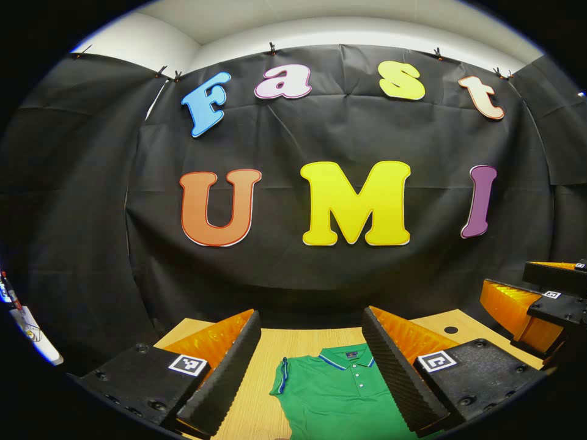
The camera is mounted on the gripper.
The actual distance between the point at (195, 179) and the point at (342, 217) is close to 483 mm.
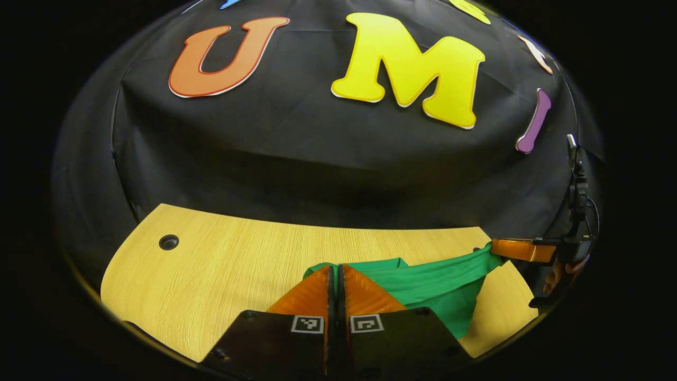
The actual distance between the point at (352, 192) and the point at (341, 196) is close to 23 mm.
